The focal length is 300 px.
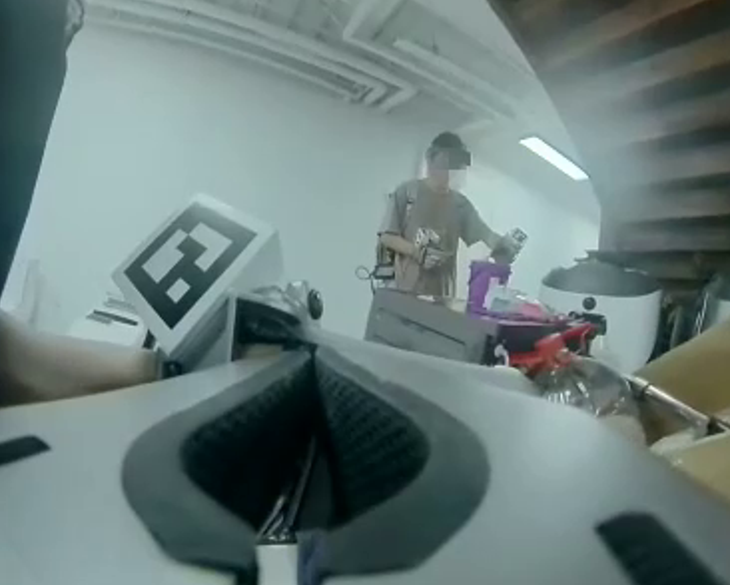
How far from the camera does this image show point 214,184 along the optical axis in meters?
1.870

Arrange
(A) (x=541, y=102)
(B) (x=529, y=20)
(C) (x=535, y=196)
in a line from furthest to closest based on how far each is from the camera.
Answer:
(C) (x=535, y=196) → (A) (x=541, y=102) → (B) (x=529, y=20)

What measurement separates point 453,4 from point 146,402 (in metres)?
1.895

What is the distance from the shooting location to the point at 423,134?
2.474 meters

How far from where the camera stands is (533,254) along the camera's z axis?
3004 millimetres

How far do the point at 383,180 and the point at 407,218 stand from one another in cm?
107.0

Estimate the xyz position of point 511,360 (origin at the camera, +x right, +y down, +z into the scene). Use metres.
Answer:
(0.316, 0.156, 0.663)

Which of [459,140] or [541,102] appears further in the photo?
[541,102]

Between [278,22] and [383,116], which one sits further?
[383,116]

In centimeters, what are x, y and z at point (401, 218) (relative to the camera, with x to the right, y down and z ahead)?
(19.2, -36.3, 149.9)

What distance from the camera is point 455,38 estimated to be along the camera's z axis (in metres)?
1.545

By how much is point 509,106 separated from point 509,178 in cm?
91.0

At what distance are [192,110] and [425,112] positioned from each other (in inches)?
80.34

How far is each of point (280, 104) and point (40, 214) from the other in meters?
2.026

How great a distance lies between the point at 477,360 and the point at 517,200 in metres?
2.712

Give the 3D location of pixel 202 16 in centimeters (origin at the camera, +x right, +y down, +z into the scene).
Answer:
(-103.0, -175.3, 122.8)

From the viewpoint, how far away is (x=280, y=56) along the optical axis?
1741 mm

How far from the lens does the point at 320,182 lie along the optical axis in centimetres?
219.2

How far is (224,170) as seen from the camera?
1.877 meters

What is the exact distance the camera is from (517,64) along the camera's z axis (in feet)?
4.901

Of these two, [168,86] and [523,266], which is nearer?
[168,86]

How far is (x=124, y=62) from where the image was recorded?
133.7 centimetres

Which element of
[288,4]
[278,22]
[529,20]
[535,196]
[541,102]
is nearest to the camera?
[529,20]
